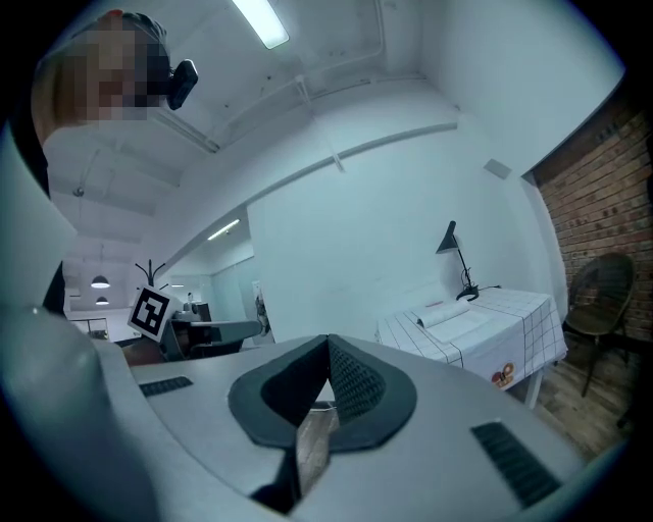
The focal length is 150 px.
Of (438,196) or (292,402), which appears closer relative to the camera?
(292,402)

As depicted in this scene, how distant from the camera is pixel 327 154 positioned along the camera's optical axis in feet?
4.081

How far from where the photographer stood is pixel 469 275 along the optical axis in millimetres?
837

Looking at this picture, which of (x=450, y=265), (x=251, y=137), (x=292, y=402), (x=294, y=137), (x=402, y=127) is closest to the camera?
(x=292, y=402)

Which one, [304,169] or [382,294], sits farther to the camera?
[304,169]

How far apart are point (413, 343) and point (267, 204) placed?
5.163 ft

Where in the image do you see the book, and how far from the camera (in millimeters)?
(456, 317), 594 millimeters

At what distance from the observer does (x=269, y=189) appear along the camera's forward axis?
1.403m

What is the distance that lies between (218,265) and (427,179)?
4473 millimetres

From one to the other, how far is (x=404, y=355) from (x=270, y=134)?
223.4 cm

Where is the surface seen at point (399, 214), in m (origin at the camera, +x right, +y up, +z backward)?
(0.539, 0.345, -1.090)

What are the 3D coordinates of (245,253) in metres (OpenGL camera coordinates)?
(-1.903, 0.150, -3.286)

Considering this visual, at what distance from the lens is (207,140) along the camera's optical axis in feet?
5.001

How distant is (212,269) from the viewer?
360.1 cm

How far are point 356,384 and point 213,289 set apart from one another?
16.960 ft

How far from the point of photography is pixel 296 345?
86 millimetres

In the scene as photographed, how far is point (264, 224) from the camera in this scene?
1.405 m

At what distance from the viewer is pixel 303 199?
131.5cm
